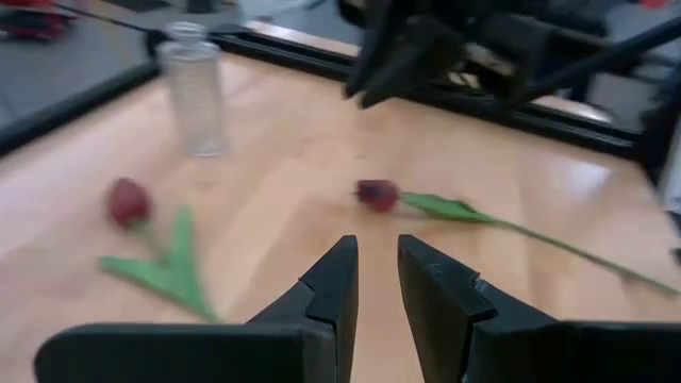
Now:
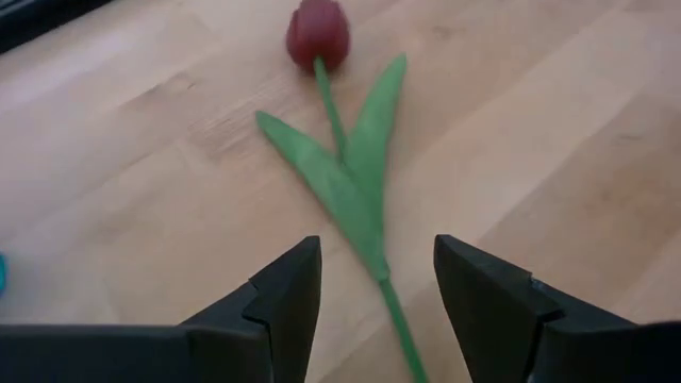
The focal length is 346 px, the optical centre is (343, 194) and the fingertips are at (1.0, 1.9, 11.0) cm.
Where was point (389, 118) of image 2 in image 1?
[188, 236]
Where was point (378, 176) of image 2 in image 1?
[189, 266]
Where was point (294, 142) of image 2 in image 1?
[132, 265]
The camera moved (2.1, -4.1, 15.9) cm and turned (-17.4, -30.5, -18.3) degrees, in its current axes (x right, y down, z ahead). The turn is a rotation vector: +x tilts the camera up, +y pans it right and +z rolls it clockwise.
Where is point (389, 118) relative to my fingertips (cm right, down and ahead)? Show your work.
In image 1: (188, 236)
Lens distortion: small
With the camera's turn undone = (188, 236) rotated by (17.4, 30.5, 18.3) degrees = (391, 111)
Disparity in y = 111 - 118 = -7 px, too small to triangulate
Depth ≈ 16.4 cm
Right of the camera = (x - centre x) · depth / focal length = (389 - 343) · 16.4 / 346 = 2.2 cm
Down from the camera = (y - centre y) · depth / focal length = (118 - 194) · 16.4 / 346 = -3.6 cm
Offset = (right, down, depth) - fingertips = (2.2, -3.6, 16.4) - (1.0, 1.9, 11.0) = (1.2, -5.5, 5.4) cm
Would the fingertips close on that exact spot? no
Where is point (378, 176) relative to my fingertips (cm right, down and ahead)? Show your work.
In image 1: (189, 266)
Lens distortion: small
With the camera's turn undone = (189, 266) rotated by (17.4, 30.5, 18.3) degrees = (384, 138)
Disparity in y = 138 - 176 = -38 px
Pixels from centre = 138 - 194 = -56 px
Depth = (focal length · move down - pixels from centre · move ahead) / disparity = (346 · (-4.1) - (-56) · 15.9) / (-38) = (-1418.6 - (-890.4)) / (-38) = -528.2 / (-38) = 13.9 cm
Right of the camera = (x - centre x) · depth / focal length = (378 - 343) · 13.9 / 346 = 1.4 cm
Down from the camera = (y - centre y) · depth / focal length = (176 - 194) · 13.9 / 346 = -0.7 cm
Offset = (right, down, depth) - fingertips = (1.4, -0.7, 13.9) - (1.0, 1.9, 11.0) = (0.4, -2.6, 2.9) cm
Would the fingertips close on that exact spot? no
